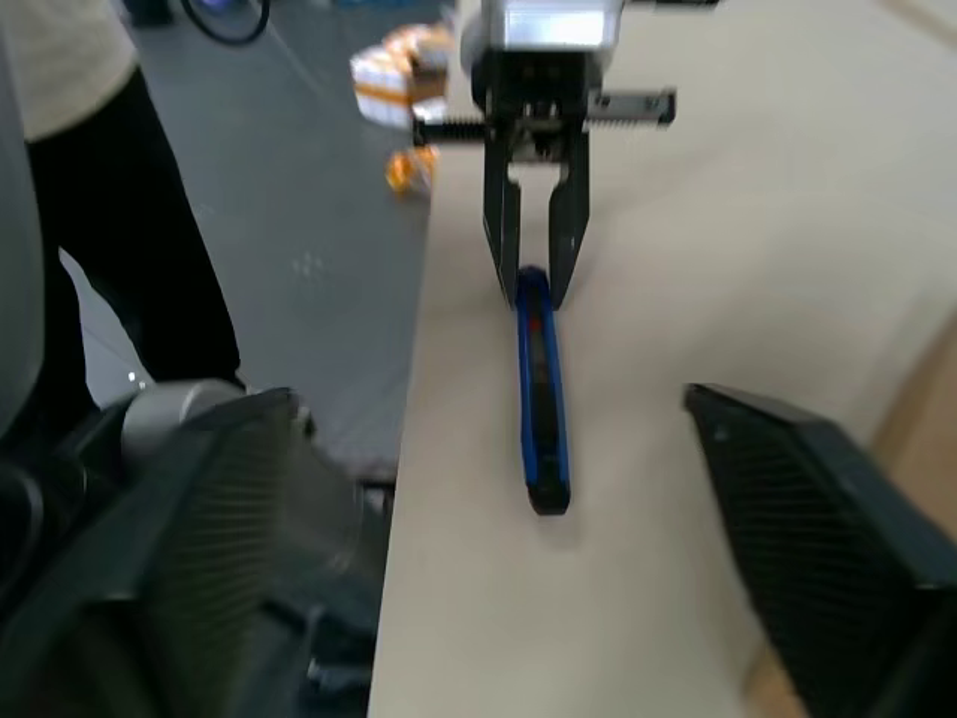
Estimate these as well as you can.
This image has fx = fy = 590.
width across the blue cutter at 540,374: 1.4 cm
